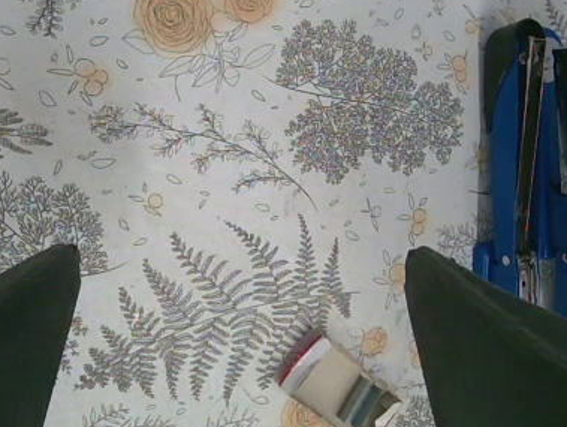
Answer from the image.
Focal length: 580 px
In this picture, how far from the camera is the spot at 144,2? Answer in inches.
10.7 in
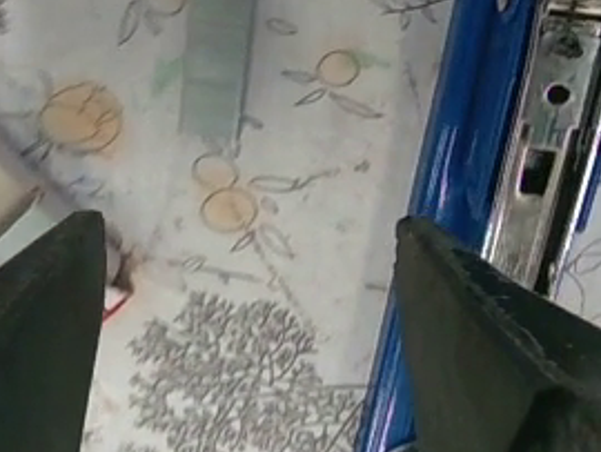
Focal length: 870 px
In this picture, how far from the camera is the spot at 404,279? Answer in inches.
5.7 in
